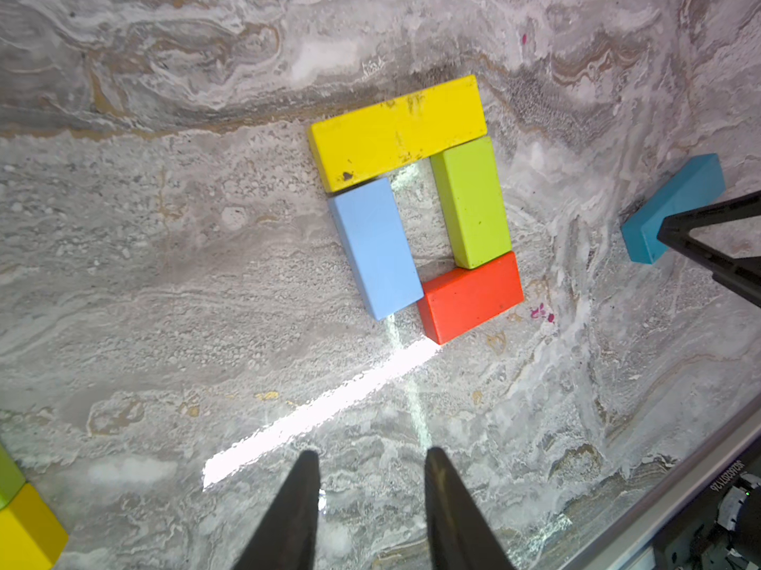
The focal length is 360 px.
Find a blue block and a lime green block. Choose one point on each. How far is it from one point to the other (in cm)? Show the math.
Blue block: at (696, 186), depth ~ 25.0 cm
Lime green block: at (467, 179), depth ~ 18.5 cm
Difference in the image plane ~ 17.9 cm
Depth difference = 25.0 - 18.5 = 6.5 cm
Total distance = sqrt(difference in the image plane**2 + depth difference**2) = sqrt(17.9**2 + 6.5**2) = 19.0 cm
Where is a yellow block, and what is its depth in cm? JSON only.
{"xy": [385, 135], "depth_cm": 16.7}
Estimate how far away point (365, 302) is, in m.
0.188
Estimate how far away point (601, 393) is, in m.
0.262
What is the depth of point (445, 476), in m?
0.081
